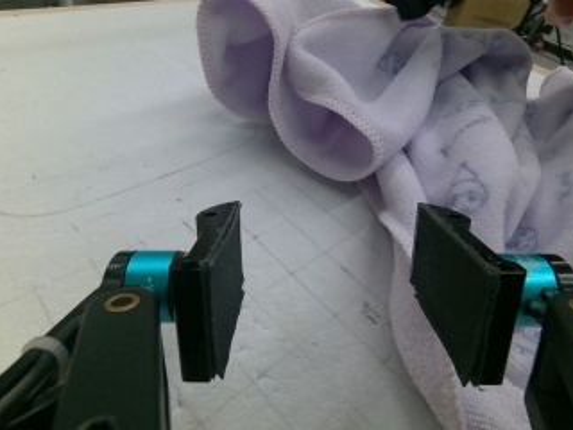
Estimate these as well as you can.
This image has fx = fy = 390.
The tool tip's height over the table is 4 centimeters.
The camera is 12 centimeters above the table.
